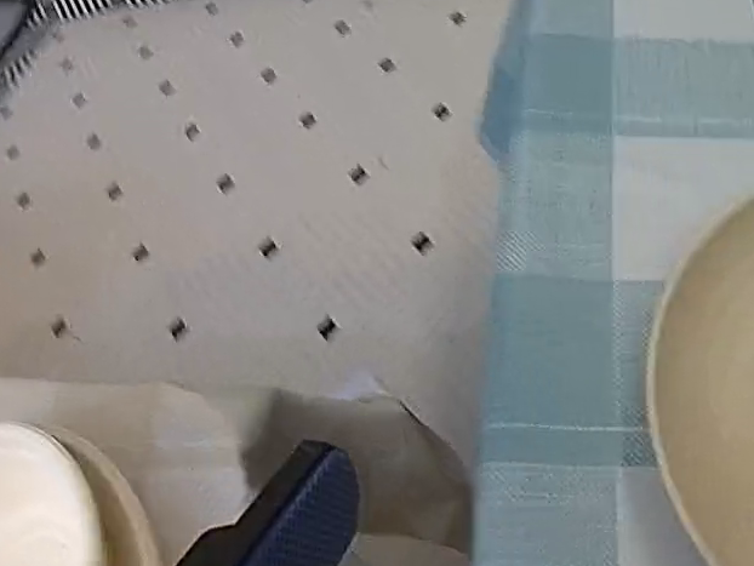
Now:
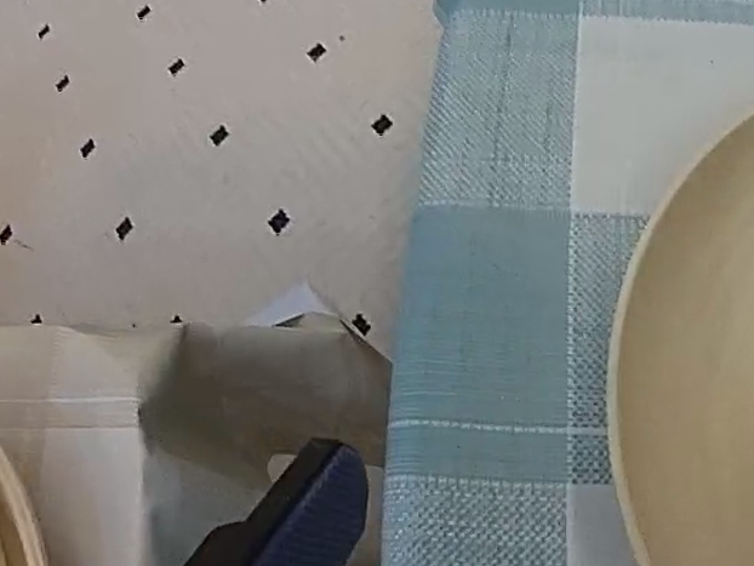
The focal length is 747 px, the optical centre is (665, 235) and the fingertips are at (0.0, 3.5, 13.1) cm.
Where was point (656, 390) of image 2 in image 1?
[679, 391]
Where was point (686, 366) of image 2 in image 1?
[701, 379]
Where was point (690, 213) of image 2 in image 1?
[699, 271]
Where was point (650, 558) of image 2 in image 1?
[689, 514]
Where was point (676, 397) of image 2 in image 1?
[694, 399]
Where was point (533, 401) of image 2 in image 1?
[588, 409]
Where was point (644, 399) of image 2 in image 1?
[675, 406]
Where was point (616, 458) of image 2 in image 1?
[657, 446]
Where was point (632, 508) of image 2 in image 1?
[672, 480]
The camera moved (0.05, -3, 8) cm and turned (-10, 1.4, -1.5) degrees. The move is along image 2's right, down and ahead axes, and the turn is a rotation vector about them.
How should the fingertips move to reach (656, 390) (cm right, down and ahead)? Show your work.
Same point in image 1: (679, 391)
Lens distortion: small
Corrected for the turn = (679, 391) rotated by (10, -1.4, 1.5) degrees = (658, 258)
Shift in y = 258 - 390 = -132 px
Pixels from centre = 258 - 235 = 23 px
Depth = (focal length * move down - pixels from centre * move ahead) / shift = (747 * (-3) - 23 * 8) / (-132) = (-2241 - 184) / (-132) = -2425 / (-132) = 18.4 cm
Right of the camera = (x - centre x) * depth / focal length = (656 - 665) * 18.4 / 747 = -0.2 cm
Down from the camera = (y - centre y) * depth / focal length = (390 - 235) * 18.4 / 747 = 3.8 cm
Offset = (right, down, depth) - fingertips = (-0.2, 3.8, 18.4) - (0.0, 3.5, 13.1) = (-0.2, 0.3, 5.3) cm
Would the fingertips close on that exact spot? no
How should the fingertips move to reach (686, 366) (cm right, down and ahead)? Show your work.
Same point in image 1: (701, 379)
Lens distortion: small
Corrected for the turn = (701, 379) rotated by (10, -1.4, 1.5) degrees = (680, 247)
Shift in y = 247 - 366 = -119 px
Pixels from centre = 247 - 235 = 12 px
Depth = (focal length * move down - pixels from centre * move ahead) / shift = (747 * (-3) - 12 * 8) / (-119) = (-2241 - 96) / (-119) = -2337 / (-119) = 19.6 cm
Right of the camera = (x - centre x) * depth / focal length = (686 - 665) * 19.6 / 747 = 0.6 cm
Down from the camera = (y - centre y) * depth / focal length = (366 - 235) * 19.6 / 747 = 3.4 cm
Offset = (right, down, depth) - fingertips = (0.6, 3.4, 19.6) - (0.0, 3.5, 13.1) = (0.6, -0.1, 6.5) cm
Would the fingertips close on that exact spot? no
